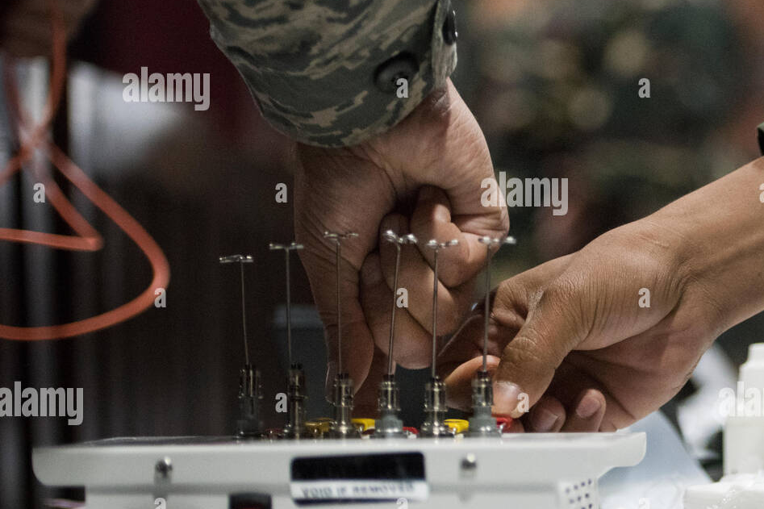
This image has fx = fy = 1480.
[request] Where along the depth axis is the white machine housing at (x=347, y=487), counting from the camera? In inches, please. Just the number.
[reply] 20.3
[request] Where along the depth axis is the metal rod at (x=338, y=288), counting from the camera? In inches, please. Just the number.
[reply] 25.4
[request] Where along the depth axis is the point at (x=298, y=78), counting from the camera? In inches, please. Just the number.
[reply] 25.0
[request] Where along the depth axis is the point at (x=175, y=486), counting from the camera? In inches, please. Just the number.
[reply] 20.6
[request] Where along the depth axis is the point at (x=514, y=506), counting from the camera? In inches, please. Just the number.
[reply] 20.3
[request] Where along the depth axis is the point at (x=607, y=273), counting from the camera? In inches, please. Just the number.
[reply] 25.7
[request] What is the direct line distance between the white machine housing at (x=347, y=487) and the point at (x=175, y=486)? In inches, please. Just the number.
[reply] 2.5
